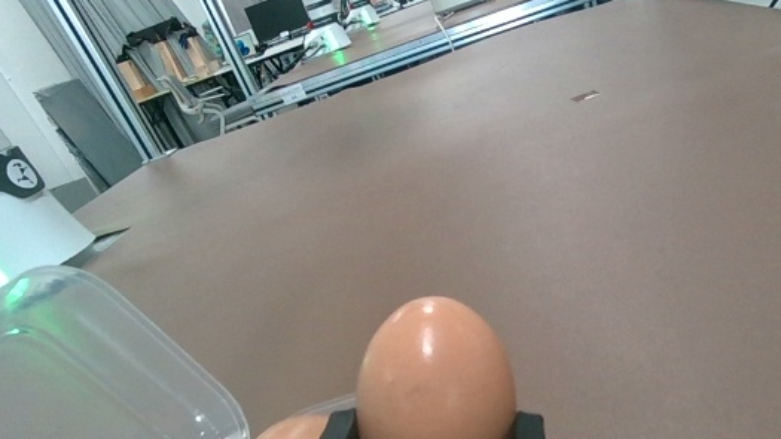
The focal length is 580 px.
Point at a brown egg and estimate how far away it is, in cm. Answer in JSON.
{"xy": [436, 405], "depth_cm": 13.9}
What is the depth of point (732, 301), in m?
0.269
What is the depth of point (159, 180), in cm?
100.3
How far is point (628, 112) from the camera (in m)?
0.550
